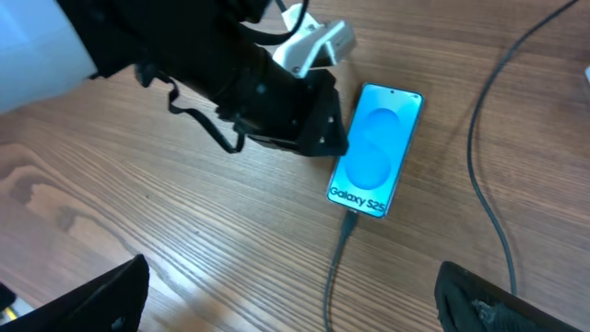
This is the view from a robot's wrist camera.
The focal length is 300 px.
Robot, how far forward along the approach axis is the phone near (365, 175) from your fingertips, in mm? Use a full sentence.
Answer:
The approach depth from the fingertips to the phone near (365, 175) is about 234mm.
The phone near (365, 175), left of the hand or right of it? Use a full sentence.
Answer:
To grasp the phone near (365, 175), the jaws have to slide right.
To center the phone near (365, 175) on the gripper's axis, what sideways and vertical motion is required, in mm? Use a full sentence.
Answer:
To line the gripper up with the phone near (365, 175) in its own frame, it should move 82mm right and 81mm down.
